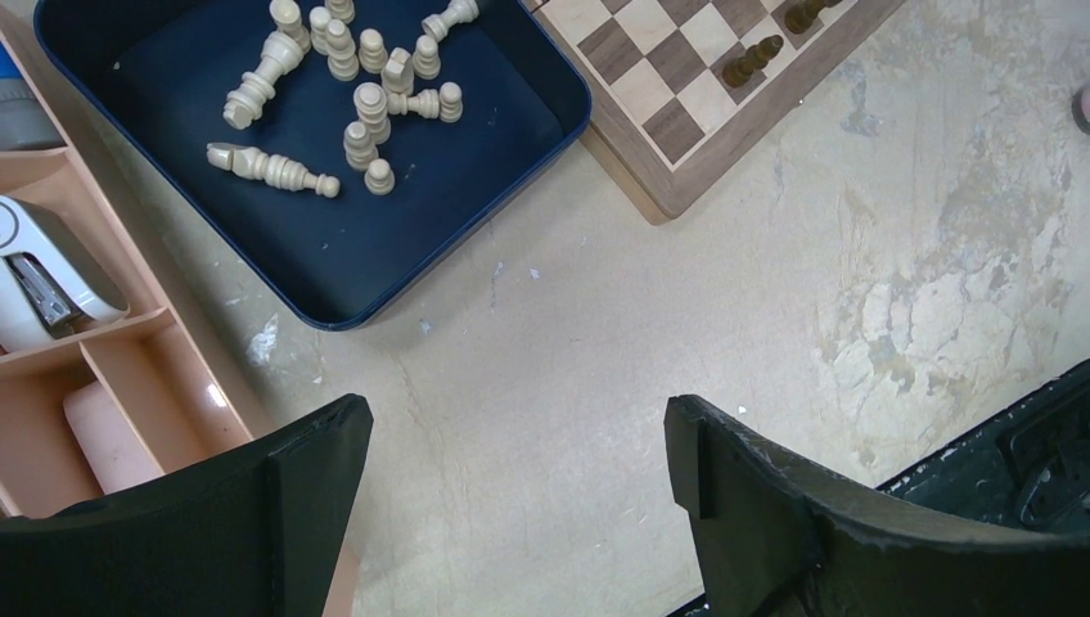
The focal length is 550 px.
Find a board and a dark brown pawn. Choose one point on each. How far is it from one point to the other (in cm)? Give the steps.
Board: pixel (679, 122), depth ≈ 33.3 cm
Dark brown pawn: pixel (739, 70), depth ≈ 33.1 cm
Gap across the image ≈ 4.8 cm
Depth gap = 33.3 - 33.1 = 0.2 cm
Total distance = √(gap across the image² + depth gap²) = √(4.8² + 0.2²) = 4.8 cm
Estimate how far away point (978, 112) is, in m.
0.430
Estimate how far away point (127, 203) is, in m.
0.262
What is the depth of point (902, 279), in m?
0.404
